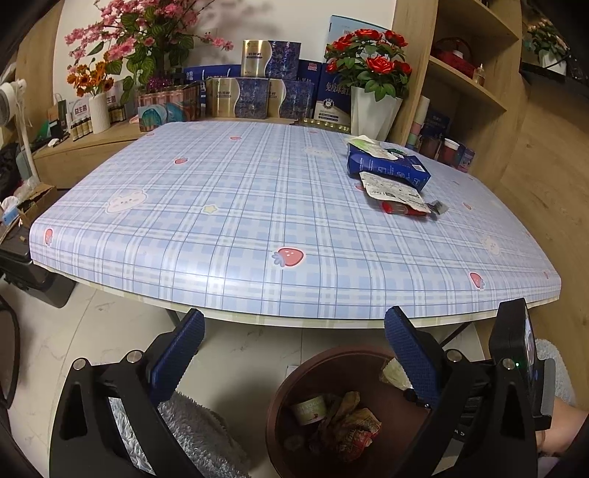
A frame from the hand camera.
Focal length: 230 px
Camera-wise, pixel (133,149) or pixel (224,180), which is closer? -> Pixel (224,180).
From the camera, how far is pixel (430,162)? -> 61.2 cm.
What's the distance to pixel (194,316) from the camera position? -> 9.7 cm.
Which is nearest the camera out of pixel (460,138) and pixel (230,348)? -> Pixel (230,348).
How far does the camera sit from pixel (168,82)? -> 67.7 cm.
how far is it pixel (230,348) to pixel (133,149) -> 59.2 cm.
